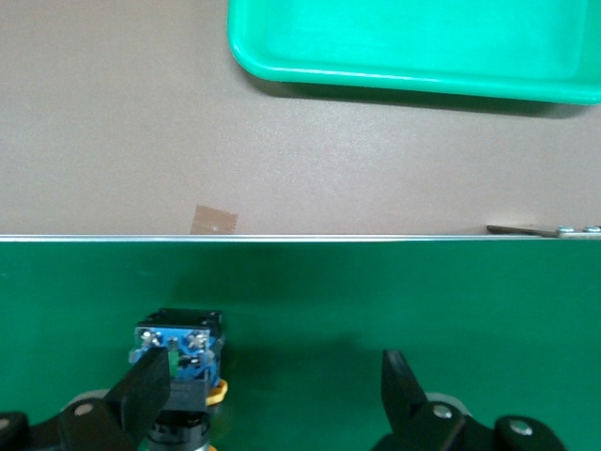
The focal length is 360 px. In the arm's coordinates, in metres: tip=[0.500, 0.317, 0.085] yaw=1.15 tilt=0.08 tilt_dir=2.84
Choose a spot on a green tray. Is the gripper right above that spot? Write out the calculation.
Green tray: at (512, 49)
Going straight down, the gripper lands at: (282, 341)
Offset right in the picture ≈ 0.153 m
Offset up in the picture ≈ 0.174 m
Picture right, in the arm's axes = (cos(yaw), sin(yaw)) = (cos(1.15), sin(1.15)) = (0.408, 0.913)
Picture up, in the arm's axes = (-sin(yaw), cos(yaw)) = (-0.913, 0.408)
Move = offset right * picture right + offset up * picture up = 0.153 * (0.408, 0.913) + 0.174 * (-0.913, 0.408) = (-0.096, 0.211) m
Goal = tip + move = (0.500, 0.317) + (-0.096, 0.211) = (0.404, 0.528) m
Distance to move = sqrt((-0.096)^2 + 0.211^2) = 0.232 m
Lined up (within 0.02 m)? 0.232 >= 0.02, so no
